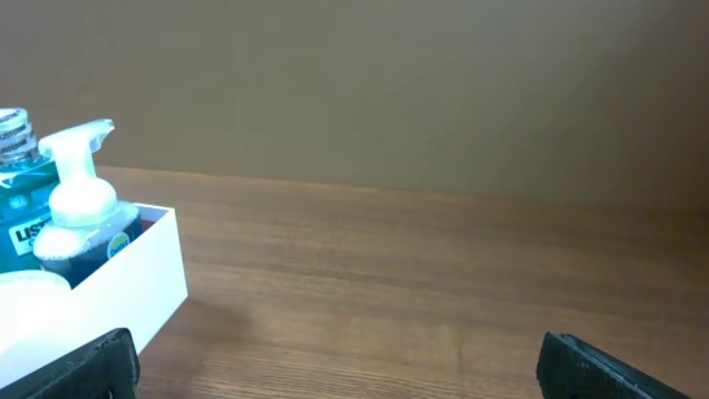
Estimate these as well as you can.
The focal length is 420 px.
From the lens, point 395,381 is about 31.7 cm away.
Depth-wise, of point 245,279 and point 605,219, the nearer is point 245,279.
Of the pair point 480,264 and point 183,16, the one farther out is point 183,16.
Point 535,131 has a depth from the camera of 58.5 cm.
The z-distance from the camera to point 91,172 is 29.6 cm.
